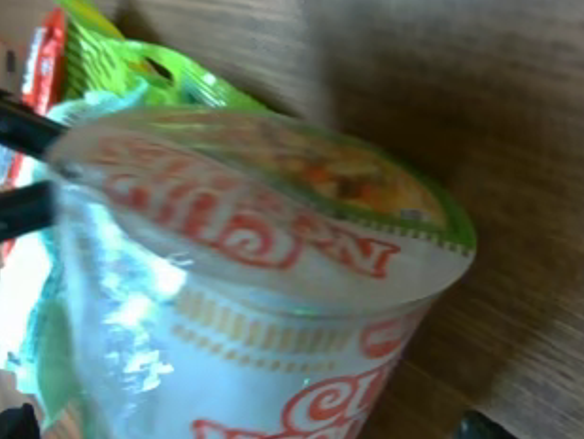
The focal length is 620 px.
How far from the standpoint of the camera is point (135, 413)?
12.9 cm

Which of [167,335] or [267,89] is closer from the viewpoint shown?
[167,335]

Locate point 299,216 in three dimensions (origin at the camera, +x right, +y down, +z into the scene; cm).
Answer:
(0.1, -0.1, 12.1)

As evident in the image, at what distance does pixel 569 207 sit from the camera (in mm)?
146

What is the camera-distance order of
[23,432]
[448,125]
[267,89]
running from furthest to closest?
1. [267,89]
2. [448,125]
3. [23,432]

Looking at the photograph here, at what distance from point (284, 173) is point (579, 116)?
6.9 centimetres

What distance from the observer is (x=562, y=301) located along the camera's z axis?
14.8cm

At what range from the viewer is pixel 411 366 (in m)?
0.18

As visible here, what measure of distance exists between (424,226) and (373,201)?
0.039 feet

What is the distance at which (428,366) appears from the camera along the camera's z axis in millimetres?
172

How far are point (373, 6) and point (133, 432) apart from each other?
131mm

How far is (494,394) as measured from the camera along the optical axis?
0.525ft

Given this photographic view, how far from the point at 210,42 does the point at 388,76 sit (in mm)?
81

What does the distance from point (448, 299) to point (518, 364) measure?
0.91 inches

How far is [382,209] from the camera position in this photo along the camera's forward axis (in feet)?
0.44

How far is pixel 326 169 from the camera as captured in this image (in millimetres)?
140

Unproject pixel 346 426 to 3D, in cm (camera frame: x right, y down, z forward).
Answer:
(1.2, 4.6, 13.7)

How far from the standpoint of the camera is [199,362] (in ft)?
0.38

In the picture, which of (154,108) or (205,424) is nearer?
(205,424)

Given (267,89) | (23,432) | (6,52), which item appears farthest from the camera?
(6,52)

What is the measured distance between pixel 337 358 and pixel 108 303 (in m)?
0.05

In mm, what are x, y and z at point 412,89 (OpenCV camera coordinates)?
(33, -36, 171)

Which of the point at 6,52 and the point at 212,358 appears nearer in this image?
the point at 212,358
